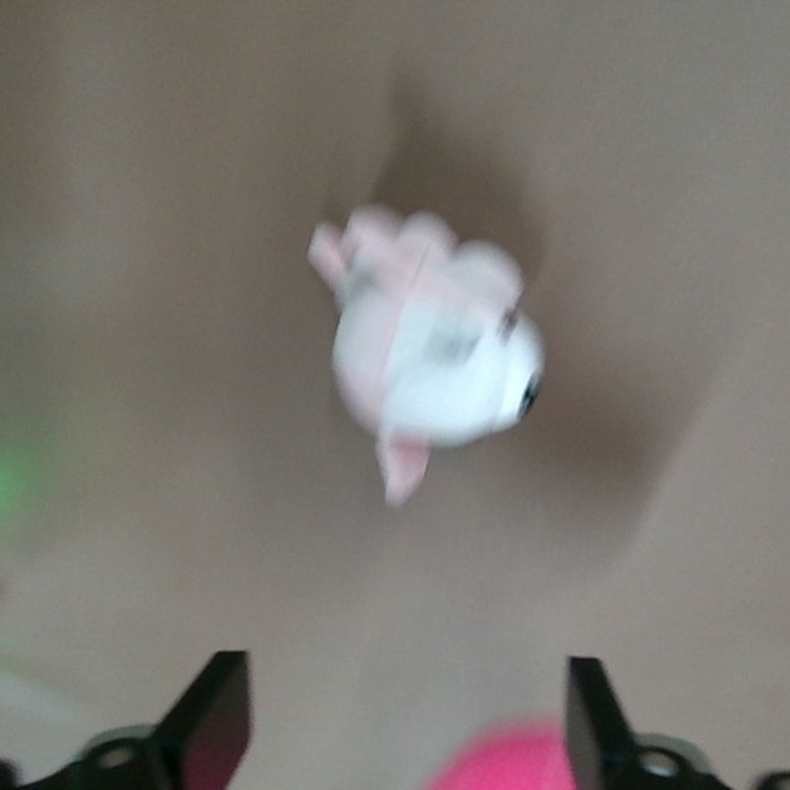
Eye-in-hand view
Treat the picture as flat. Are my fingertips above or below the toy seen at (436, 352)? below
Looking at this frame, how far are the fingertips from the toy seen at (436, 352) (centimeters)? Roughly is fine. 25 centimeters
